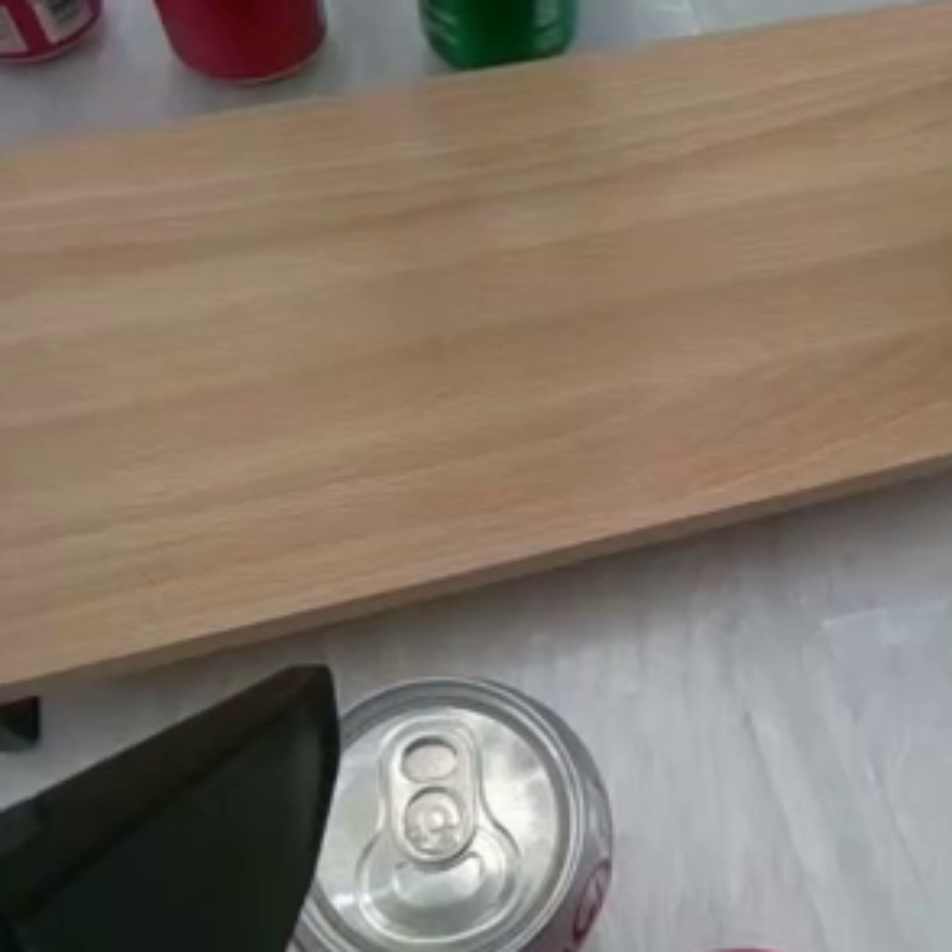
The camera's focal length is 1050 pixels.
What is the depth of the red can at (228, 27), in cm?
40.3
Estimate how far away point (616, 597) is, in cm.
34.1
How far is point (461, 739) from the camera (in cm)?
19.5
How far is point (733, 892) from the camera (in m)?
0.300
